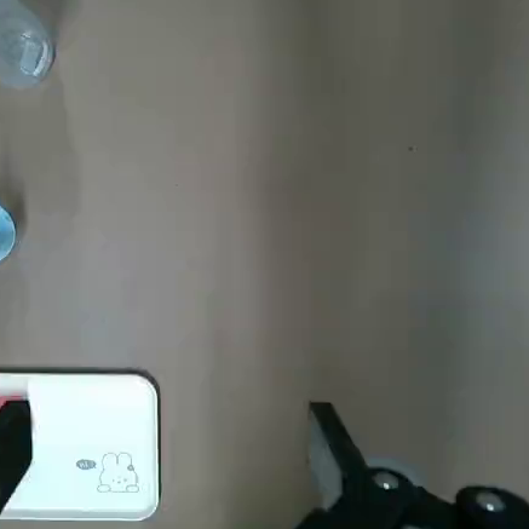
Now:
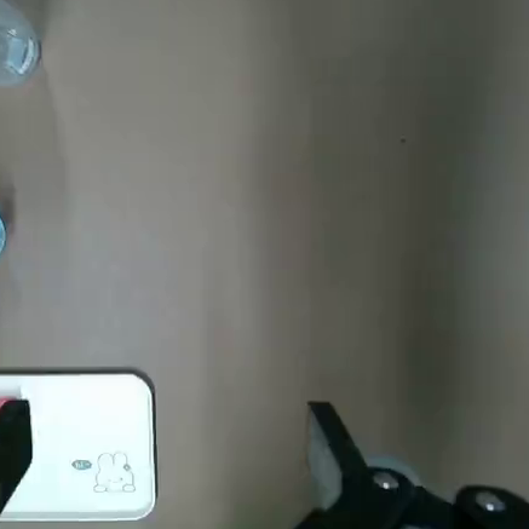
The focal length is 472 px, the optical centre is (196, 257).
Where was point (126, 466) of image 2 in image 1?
[130, 467]
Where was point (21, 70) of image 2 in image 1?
[35, 72]
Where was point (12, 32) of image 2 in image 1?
[27, 34]
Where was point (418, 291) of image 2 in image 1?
[423, 297]
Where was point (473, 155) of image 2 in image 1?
[480, 163]
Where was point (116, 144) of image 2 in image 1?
[127, 147]
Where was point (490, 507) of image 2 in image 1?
on the gripper
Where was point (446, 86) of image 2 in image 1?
[453, 95]
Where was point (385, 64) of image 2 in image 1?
[394, 72]
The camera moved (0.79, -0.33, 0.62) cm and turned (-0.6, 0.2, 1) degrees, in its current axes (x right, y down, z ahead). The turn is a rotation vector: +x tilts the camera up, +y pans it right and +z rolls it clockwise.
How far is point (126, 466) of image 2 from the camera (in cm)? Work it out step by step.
Match in image 1: (130, 467)
Lens distortion: small
With the camera's turn undone = (130, 467) rotated by (0.6, -0.2, -1) degrees = (132, 462)
Shift in x = 132 - 126 = 6 px, too small to triangulate
Estimated depth ~ 65.8 cm
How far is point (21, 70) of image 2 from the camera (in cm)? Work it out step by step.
Match in image 1: (35, 72)
Lens distortion: small
With the camera's turn undone = (35, 72) rotated by (0.6, -0.2, -1) degrees = (29, 69)
Shift in x = 29 - 21 = 8 px, too small to triangulate
Estimated depth ~ 54.3 cm
